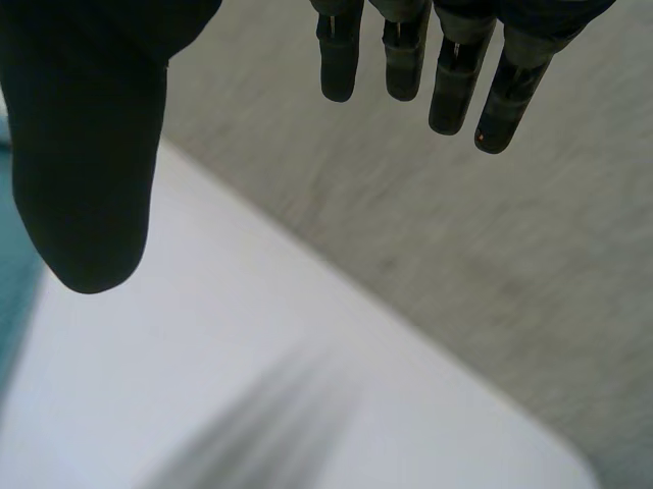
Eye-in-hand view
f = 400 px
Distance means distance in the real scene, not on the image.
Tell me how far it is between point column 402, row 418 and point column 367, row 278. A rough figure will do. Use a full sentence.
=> Point column 402, row 418 and point column 367, row 278 sit about 0.29 m from each other.
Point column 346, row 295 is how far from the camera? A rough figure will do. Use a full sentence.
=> From the lens, point column 346, row 295 is about 0.69 m away.
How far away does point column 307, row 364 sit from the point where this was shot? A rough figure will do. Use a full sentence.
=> Along the camera's viewing axis, point column 307, row 364 is 0.51 m out.
